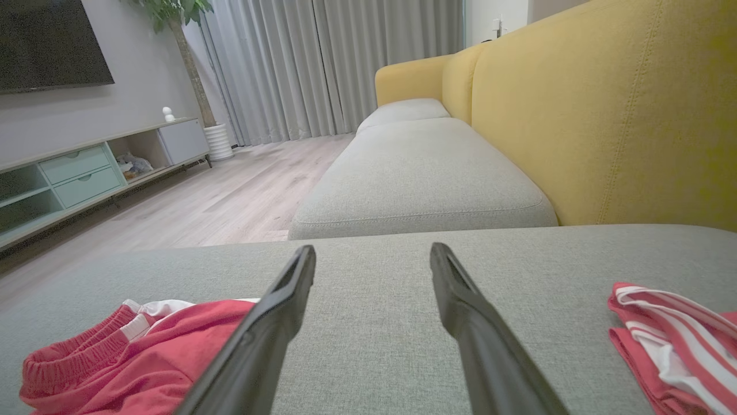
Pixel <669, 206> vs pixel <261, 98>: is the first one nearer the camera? Yes.
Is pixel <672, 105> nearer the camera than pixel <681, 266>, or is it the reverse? pixel <681, 266>
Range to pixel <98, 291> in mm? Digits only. 388
